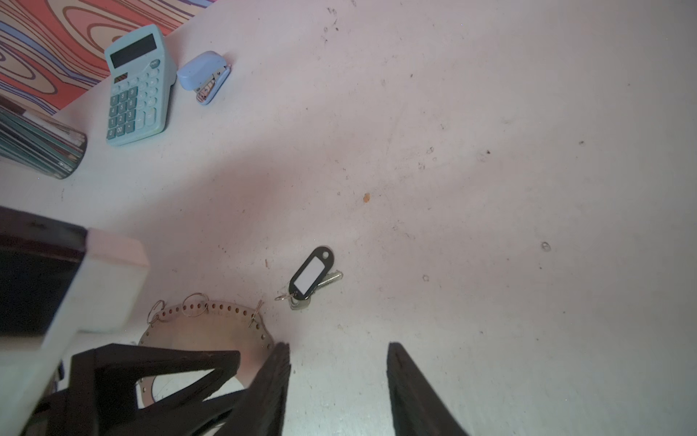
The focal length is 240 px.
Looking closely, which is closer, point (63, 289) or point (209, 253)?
point (63, 289)

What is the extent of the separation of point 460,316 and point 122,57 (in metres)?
0.549

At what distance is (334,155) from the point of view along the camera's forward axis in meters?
0.241

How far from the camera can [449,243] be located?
0.184 meters

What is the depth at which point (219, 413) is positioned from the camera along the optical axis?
14.7 centimetres

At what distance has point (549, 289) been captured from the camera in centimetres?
15.7

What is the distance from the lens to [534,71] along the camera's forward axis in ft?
0.640

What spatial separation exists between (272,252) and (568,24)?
1.004ft

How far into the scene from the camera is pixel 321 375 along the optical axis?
19.1 centimetres

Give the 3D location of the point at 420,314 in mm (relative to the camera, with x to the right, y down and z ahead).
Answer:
(61, 66, 178)

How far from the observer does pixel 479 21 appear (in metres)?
0.224

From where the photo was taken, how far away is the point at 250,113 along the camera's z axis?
0.298m

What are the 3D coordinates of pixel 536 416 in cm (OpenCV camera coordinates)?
(11.8, 10.9, 14.3)

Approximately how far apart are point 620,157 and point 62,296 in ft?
1.006

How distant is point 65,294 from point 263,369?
8.2 cm

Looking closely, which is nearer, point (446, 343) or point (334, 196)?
point (446, 343)
